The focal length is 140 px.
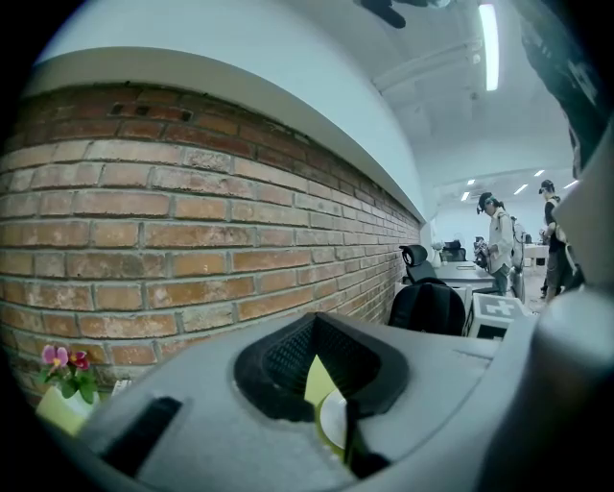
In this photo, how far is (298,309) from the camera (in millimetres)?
411

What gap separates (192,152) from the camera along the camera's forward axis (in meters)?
0.239

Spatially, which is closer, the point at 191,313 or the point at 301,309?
the point at 191,313

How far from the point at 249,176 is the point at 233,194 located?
0.224ft

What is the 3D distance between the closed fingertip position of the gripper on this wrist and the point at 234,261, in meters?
0.264

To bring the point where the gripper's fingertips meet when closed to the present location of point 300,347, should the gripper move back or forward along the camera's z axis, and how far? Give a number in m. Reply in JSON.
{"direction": "back", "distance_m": 0.025}

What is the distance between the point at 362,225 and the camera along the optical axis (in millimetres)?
701

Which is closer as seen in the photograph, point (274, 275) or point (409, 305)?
point (274, 275)

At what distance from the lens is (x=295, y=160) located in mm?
438

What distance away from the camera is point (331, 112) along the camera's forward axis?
0.361m

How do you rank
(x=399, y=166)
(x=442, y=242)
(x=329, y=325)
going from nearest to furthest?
(x=329, y=325)
(x=399, y=166)
(x=442, y=242)

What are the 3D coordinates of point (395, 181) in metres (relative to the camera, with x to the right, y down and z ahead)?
(0.517, -0.382, 0.762)

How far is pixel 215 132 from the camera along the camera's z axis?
0.884 ft

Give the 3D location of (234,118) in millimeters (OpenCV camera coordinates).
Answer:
(-209, -347, 298)

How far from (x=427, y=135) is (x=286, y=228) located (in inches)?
134.66

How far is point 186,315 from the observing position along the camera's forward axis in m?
0.223

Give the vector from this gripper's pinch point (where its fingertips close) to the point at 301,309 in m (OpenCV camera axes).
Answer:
(-0.034, 0.147, 0.308)

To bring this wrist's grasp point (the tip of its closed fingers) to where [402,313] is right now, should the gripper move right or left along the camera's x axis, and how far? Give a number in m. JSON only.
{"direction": "right", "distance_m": 0.367}

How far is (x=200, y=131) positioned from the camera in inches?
9.61

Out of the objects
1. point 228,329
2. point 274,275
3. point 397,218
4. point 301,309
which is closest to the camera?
point 228,329

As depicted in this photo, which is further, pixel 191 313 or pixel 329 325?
pixel 191 313

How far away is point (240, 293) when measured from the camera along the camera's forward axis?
1.001ft

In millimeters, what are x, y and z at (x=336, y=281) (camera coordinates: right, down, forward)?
(99, 140, 535)

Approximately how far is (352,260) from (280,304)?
373mm

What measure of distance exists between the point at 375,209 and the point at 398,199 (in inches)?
16.89

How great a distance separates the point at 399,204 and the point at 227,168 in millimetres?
1478

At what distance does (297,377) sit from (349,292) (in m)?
0.557
